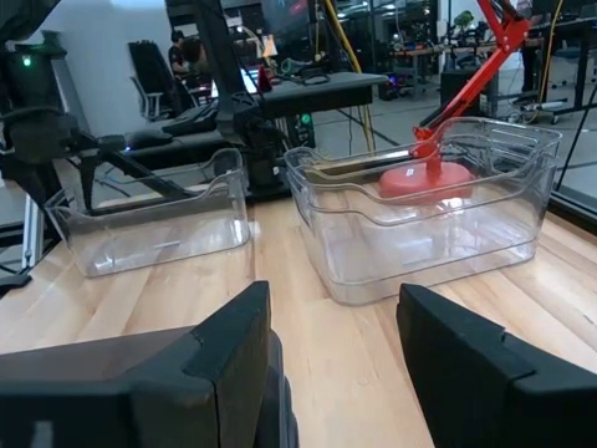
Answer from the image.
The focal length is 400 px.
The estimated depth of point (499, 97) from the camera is 405.6 cm.
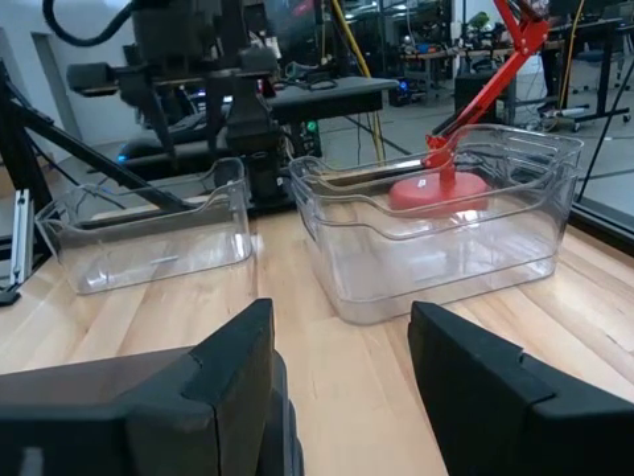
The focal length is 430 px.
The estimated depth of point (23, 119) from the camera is 61.3 cm.
